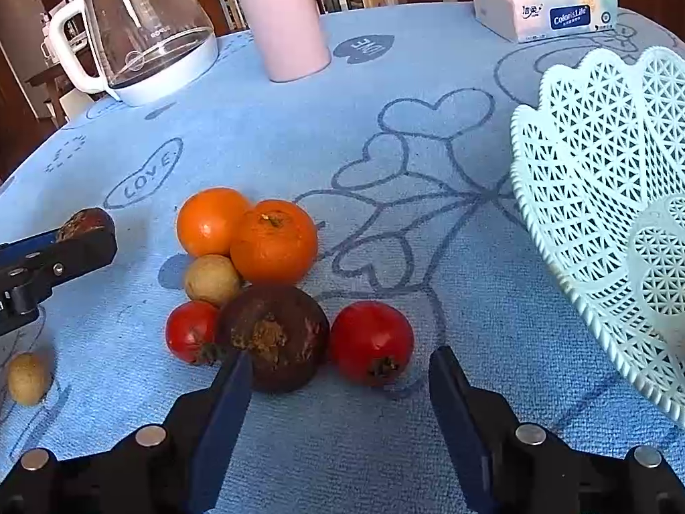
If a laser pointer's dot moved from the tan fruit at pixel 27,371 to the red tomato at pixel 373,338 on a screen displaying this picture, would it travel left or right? right
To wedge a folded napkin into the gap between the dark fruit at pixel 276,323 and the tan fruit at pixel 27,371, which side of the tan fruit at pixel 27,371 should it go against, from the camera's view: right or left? right
